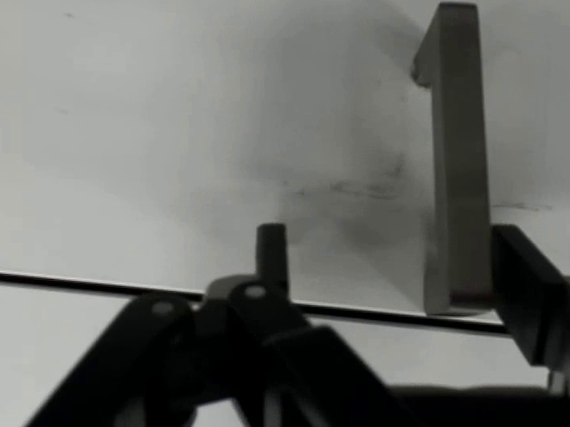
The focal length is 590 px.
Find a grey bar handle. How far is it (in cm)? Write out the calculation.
Position in the image: (462, 149)
Edge pixels: (446, 2), (462, 314)
Apparent size = √((462 - 446)² + (314 - 2)²) = 312 px
Real size ≈ 9.1 cm
Depth = focal length × real size / apparent size = 590 × 9.1 / 312 = 17.2 cm
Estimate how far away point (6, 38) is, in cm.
20.0
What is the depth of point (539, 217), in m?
0.19
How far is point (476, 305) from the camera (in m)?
0.15
